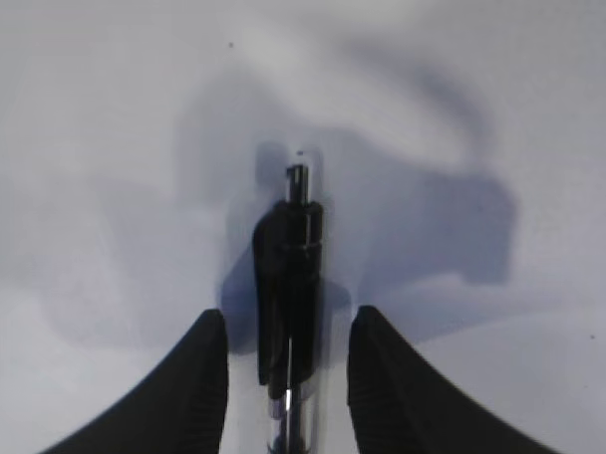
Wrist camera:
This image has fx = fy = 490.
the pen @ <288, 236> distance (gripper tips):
1.0 in
